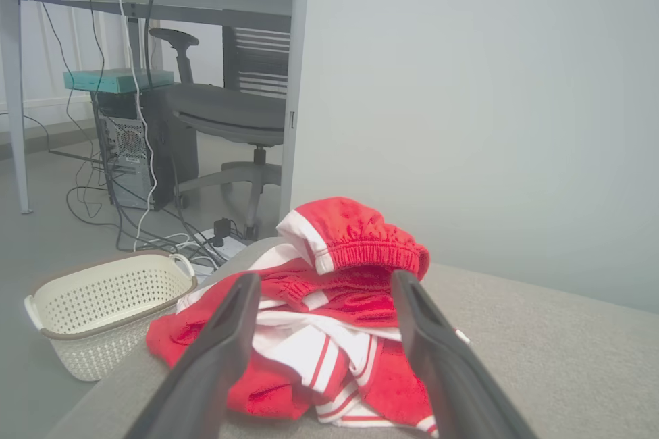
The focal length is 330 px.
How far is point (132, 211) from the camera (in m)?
1.322
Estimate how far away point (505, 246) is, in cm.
70.3
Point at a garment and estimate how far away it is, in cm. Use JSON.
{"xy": [331, 317], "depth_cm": 25.1}
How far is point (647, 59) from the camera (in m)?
0.500
